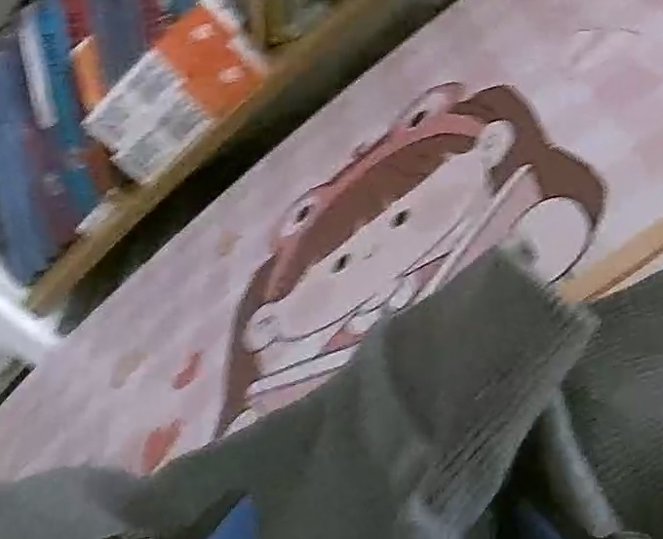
Compare the depth of the spot at pixel (50, 231) and the spot at pixel (88, 405); which is closer to the camera? Reply in plain English.
=> The spot at pixel (88, 405) is closest.
Distance, the bookshelf seen at (128, 103) to the spot at pixel (592, 117)? Roughly is fine. Reply in plain English.
=> ~41 cm
Would you say the bookshelf seen at (128, 103) sits under 130 cm away from the camera? Reply YES or NO.
=> YES
Would you say the spot at pixel (592, 117) or the spot at pixel (408, 78) is farther from the camera? Reply in plain English.
=> That would be the spot at pixel (408, 78).
